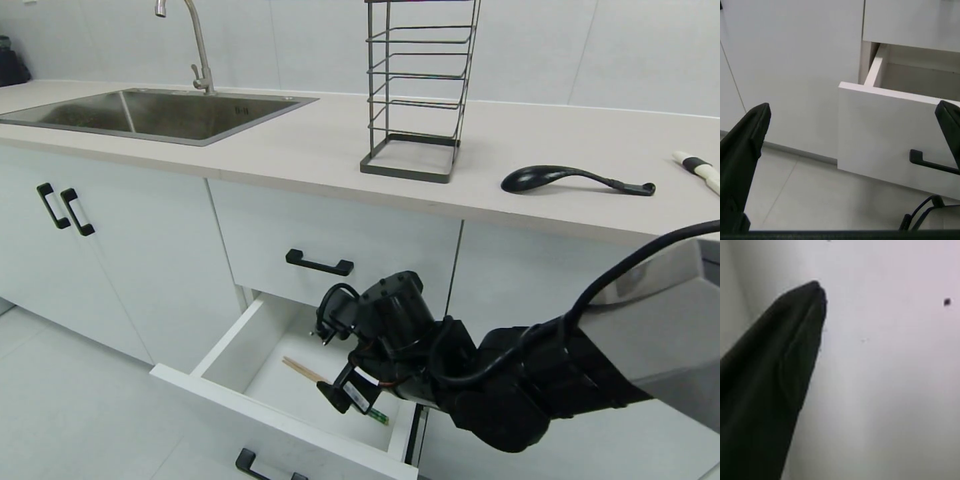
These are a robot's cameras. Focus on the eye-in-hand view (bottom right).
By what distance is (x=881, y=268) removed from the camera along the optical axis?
0.963 ft

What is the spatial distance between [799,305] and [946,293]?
0.186 m

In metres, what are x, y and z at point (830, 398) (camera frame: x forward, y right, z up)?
(0.293, -0.004, -0.020)

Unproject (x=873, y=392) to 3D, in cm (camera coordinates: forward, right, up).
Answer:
(29.0, 1.9, -1.7)

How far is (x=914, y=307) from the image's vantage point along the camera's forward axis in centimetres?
29.0

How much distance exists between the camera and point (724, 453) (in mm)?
87

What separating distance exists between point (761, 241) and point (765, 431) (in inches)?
8.50

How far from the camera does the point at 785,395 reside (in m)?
0.108

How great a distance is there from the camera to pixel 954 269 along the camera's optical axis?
0.951 feet

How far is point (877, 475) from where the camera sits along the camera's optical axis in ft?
0.943

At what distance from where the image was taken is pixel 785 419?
109 millimetres

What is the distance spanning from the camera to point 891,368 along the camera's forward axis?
289 millimetres

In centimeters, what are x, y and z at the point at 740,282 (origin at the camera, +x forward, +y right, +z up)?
(28.8, -4.8, 4.0)

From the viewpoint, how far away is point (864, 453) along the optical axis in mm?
289
